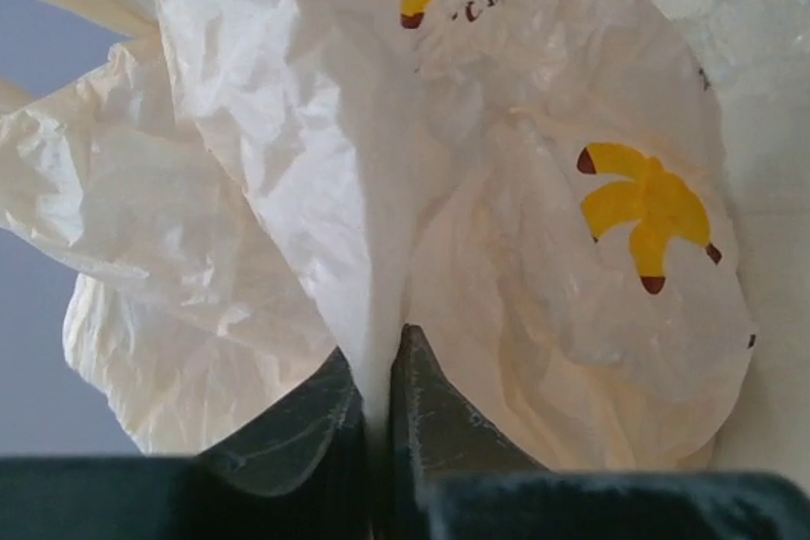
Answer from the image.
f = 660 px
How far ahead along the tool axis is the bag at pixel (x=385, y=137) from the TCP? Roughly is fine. 1 centimetre or so.
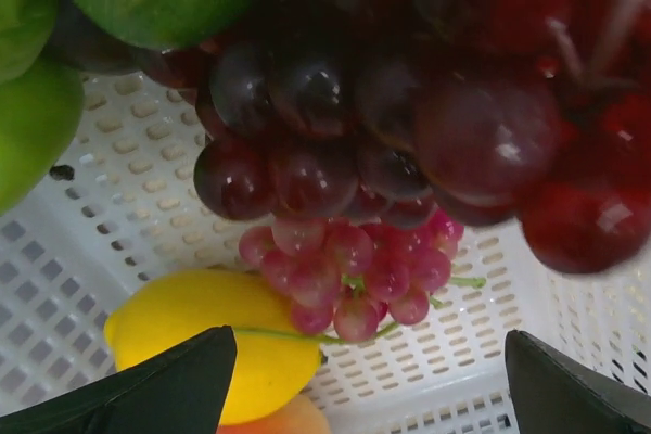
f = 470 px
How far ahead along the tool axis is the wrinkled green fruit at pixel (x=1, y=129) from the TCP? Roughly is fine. 3 centimetres or so.
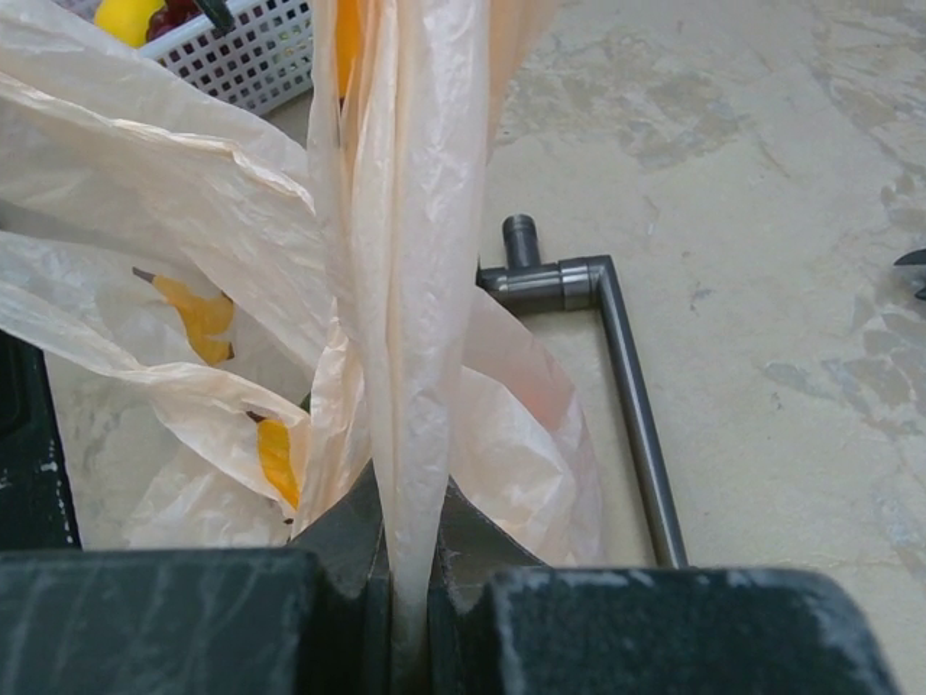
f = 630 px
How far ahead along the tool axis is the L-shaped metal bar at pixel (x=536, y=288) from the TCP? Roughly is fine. 18 centimetres or so.
